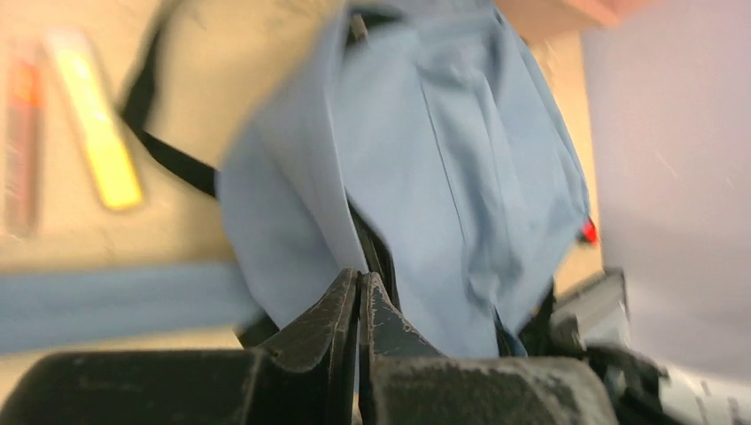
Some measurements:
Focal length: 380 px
| true length of the yellow stick | 122 mm |
| camera range to the yellow stick | 248 mm |
